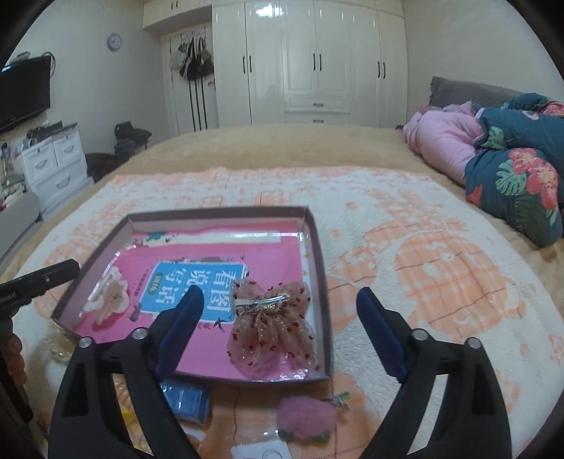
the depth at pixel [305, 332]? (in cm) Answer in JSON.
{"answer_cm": 15.7}

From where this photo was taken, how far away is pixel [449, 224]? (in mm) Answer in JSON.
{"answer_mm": 303}

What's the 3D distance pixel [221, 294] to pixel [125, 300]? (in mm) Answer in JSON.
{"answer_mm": 122}

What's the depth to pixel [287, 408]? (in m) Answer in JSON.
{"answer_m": 0.106}

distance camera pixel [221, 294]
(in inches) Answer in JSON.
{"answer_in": 8.6}

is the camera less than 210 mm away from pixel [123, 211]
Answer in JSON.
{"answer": false}

